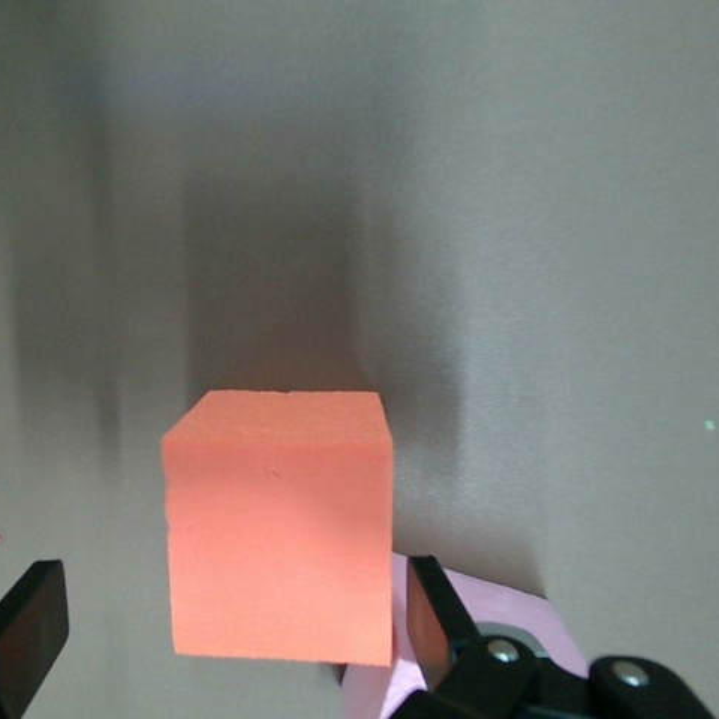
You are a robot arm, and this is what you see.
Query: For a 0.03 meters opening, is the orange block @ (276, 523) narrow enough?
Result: No.
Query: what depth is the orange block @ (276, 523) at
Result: The orange block @ (276, 523) sits about 5.7 inches away.
